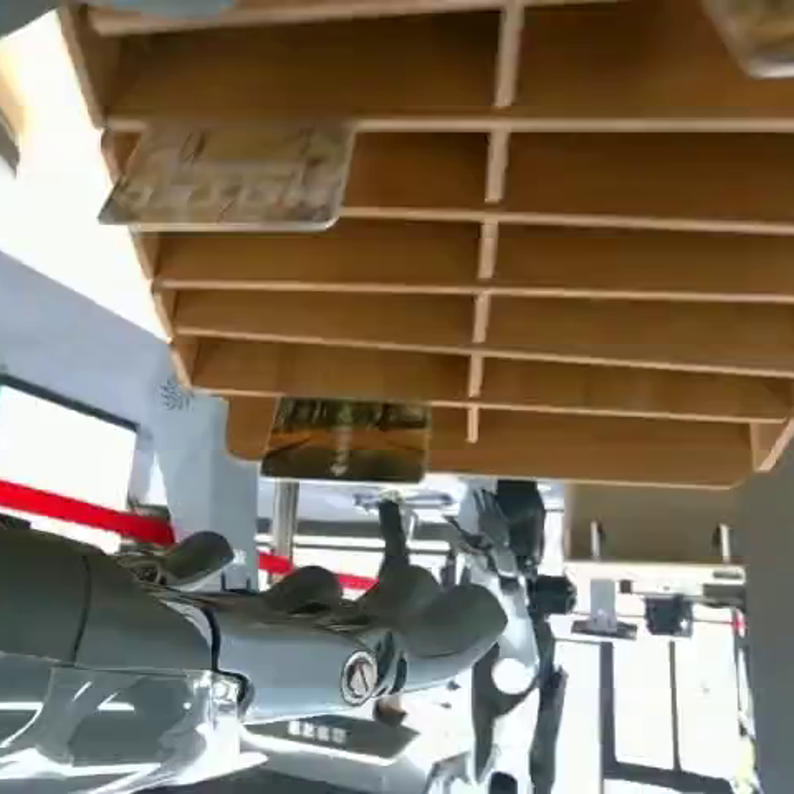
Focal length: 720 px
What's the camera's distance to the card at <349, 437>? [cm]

It's roughly 25.0 centimetres from the lens.

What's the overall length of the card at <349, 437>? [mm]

56 millimetres.

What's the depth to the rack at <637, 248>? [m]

0.208 metres from the camera.

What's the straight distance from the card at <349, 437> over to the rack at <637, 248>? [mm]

They're about 108 millimetres apart.

